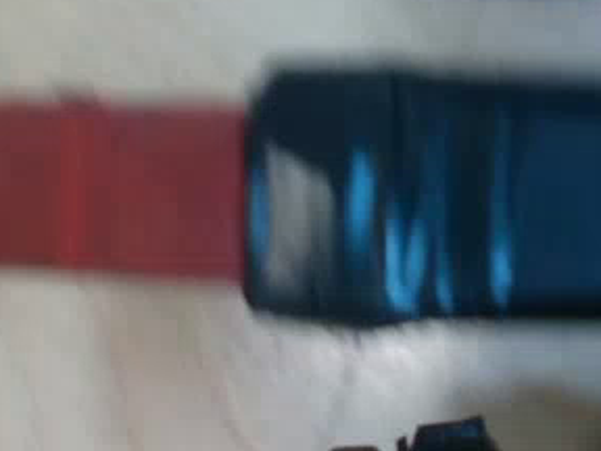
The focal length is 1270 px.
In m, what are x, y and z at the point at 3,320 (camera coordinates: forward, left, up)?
(0.171, 0.039, -0.013)

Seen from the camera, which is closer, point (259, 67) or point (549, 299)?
point (549, 299)

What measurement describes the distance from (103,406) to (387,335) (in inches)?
1.67

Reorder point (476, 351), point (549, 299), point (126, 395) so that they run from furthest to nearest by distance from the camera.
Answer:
point (126, 395), point (476, 351), point (549, 299)

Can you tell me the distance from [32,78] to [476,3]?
2.56 inches

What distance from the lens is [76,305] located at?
0.164m

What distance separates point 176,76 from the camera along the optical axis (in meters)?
0.156

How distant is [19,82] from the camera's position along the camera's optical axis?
0.562ft

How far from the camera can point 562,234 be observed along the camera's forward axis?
0.100m

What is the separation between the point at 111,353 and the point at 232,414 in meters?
0.020

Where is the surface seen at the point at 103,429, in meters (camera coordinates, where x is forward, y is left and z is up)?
(0.160, 0.024, -0.025)

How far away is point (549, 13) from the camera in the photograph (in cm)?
12.8

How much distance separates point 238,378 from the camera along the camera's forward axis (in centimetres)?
14.8

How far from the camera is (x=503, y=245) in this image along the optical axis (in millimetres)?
103

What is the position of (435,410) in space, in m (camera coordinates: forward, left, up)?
(0.133, -0.014, -0.019)

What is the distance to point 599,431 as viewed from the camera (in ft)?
0.402

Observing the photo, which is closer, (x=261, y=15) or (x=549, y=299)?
(x=549, y=299)

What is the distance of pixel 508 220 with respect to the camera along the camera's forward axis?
0.336 feet

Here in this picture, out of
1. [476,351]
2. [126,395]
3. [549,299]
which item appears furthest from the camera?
[126,395]

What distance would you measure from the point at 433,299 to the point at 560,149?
16 mm

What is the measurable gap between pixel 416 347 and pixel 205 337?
0.094 feet

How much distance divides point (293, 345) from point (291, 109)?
40mm

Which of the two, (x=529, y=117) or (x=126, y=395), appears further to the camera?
(x=126, y=395)
